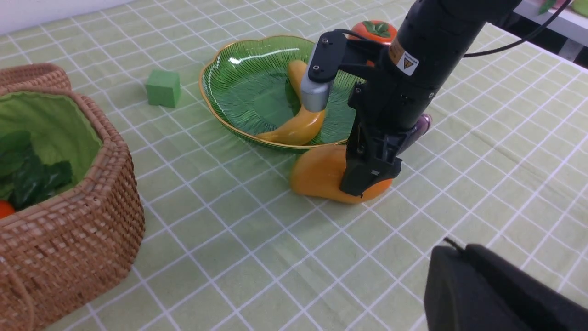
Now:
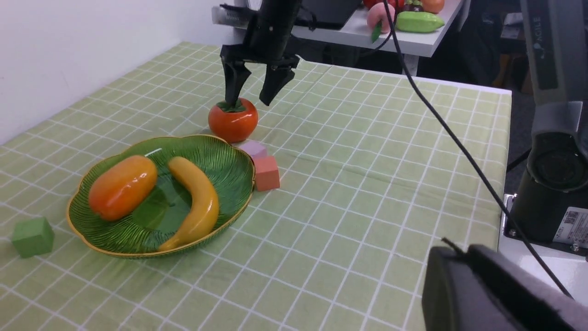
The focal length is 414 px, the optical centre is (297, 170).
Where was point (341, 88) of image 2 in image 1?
[492, 50]
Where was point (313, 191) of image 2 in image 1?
[433, 143]
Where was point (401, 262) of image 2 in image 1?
[507, 246]
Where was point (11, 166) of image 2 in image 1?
[155, 18]
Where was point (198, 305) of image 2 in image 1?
[294, 206]
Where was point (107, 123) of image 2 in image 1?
[249, 9]
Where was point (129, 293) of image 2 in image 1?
[235, 170]
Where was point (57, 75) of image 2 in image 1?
out of view
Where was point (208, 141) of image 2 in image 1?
hidden
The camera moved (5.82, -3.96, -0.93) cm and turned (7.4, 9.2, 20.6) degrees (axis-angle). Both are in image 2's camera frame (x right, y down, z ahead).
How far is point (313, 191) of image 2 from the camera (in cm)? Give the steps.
In image 1: (433, 143)
Lens distortion: small
Without the rotation = (433, 143) rotated by (-7.4, -9.2, -20.6) degrees = (355, 163)
Disparity in x = 355 - 313 = 42 px
Pixels from centre = 355 - 297 = 58 px
Depth = (focal length · move right - pixels from centre · move ahead) / disparity = (414 · 5.82 - 58 · (-0.93)) / 42 = (2409.48 - (-53.94)) / 42 = 2463.42 / 42 = 58.7 cm
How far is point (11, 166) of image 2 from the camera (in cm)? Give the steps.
In image 1: (155, 18)
Lens distortion: small
Without the rotation = (155, 18) rotated by (-7.4, -9.2, -20.6) degrees = (44, 139)
Disparity in x = 44 - 11 = 33 px
Pixels from centre = 44 - 297 = -253 px
Depth = (focal length · move right - pixels from centre · move ahead) / disparity = (414 · 5.82 - (-253) · (-0.93)) / 33 = (2409.48 - 235.29) / 33 = 2174.19 / 33 = 65.9 cm
